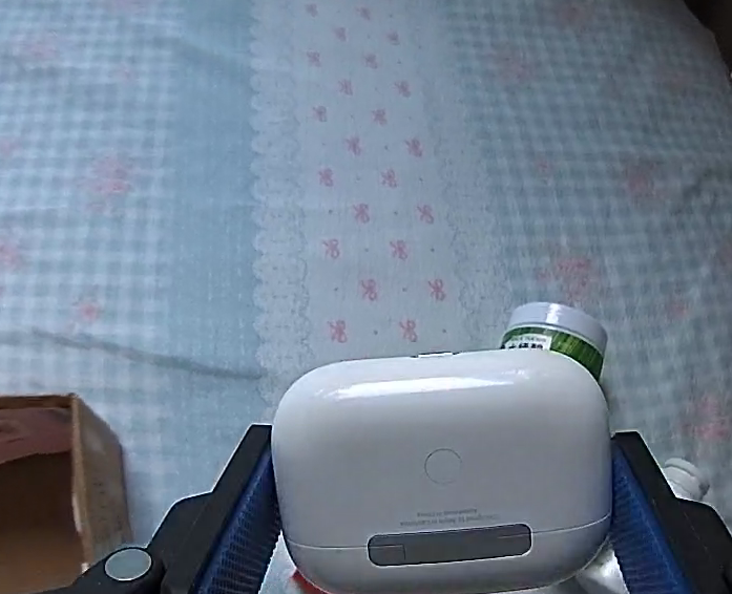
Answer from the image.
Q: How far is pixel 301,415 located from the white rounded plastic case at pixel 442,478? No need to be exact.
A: 24 mm
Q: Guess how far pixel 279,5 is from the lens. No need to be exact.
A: 544 mm
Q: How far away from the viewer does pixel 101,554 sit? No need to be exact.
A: 285 mm
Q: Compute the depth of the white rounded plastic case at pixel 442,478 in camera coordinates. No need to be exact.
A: 97 mm
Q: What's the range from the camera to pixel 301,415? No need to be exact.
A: 103 mm
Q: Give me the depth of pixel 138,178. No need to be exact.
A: 460 mm
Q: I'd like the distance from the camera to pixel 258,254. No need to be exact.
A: 449 mm
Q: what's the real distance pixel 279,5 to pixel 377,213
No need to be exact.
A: 232 mm
